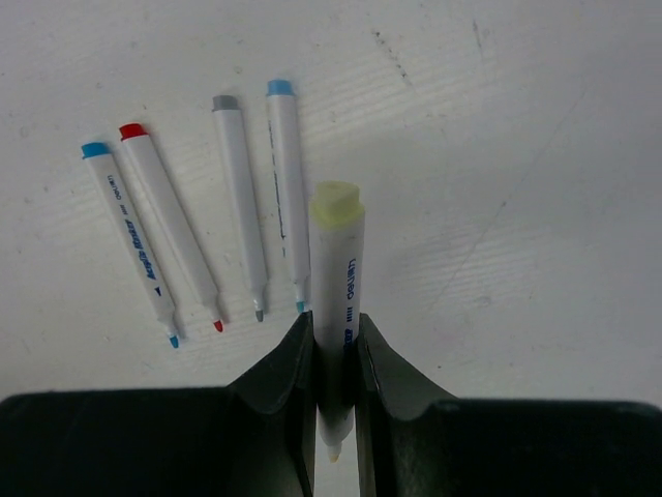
I need to know which of the surface at 76,155 and the surface at 338,192 is farther from the camera.
A: the surface at 338,192 B: the surface at 76,155
B

What's the distance from my viewpoint to the surface at 94,44?
A: 7.2 cm B: 18.9 cm C: 11.6 cm
B

which is nearer, the surface at 463,395 or the surface at 557,132
A: the surface at 557,132 B: the surface at 463,395
A

Estimate how far from the lens the surface at 8,121 is.
A: 9.6 cm B: 20.1 cm
B

Quick one: depth of the surface at 99,77?
A: 38.4 cm B: 54.3 cm C: 19.3 cm D: 27.2 cm
C

How far does the surface at 99,77 sit from the surface at 94,44 (centimetres)?
1.4 cm

